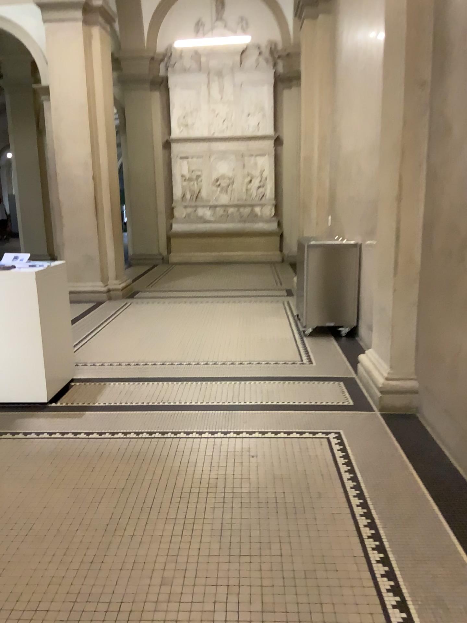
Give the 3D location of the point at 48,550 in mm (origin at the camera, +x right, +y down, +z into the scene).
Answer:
(-786, 1048, 2207)

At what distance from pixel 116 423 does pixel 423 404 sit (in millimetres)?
2078

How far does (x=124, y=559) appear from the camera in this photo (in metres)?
2.14

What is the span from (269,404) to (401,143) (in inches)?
78.7

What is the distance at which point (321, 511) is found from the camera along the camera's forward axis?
245 centimetres

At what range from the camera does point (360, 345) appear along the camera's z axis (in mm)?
4809

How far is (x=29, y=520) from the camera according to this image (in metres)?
2.41

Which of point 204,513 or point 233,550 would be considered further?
point 204,513

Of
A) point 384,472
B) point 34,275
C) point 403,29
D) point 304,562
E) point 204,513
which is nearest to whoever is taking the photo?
point 304,562

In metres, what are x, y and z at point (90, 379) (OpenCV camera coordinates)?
(-1.20, 0.63, 4.36)

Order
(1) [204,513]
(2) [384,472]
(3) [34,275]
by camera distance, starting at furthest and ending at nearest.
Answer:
(3) [34,275]
(2) [384,472]
(1) [204,513]

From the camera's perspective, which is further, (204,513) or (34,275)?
(34,275)

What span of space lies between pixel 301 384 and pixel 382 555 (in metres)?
2.02

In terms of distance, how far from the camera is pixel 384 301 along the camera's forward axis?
3.72m

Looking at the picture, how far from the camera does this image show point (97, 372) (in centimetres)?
450

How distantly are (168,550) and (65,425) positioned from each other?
5.00 ft

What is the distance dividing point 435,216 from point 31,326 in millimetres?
2844

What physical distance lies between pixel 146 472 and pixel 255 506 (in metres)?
0.68

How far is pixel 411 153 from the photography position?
3322 mm

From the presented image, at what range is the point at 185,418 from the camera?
139 inches

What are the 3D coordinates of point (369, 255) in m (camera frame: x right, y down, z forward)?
(1.21, -0.43, 4.56)

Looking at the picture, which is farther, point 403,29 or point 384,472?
point 403,29

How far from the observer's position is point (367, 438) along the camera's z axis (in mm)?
3170
